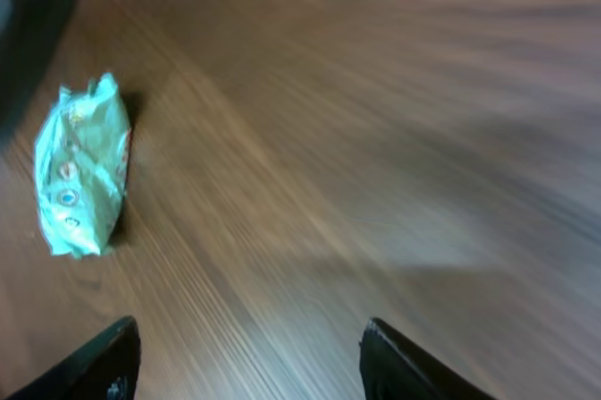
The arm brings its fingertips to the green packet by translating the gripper 11 cm to the left, 1 cm up and 16 cm forward.
